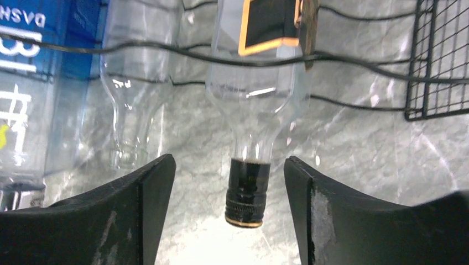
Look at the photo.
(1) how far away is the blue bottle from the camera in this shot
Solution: ~184 millimeters
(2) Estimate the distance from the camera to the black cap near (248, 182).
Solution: ~165 millimeters
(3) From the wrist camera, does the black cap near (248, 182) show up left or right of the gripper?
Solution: right
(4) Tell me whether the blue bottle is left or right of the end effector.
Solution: left
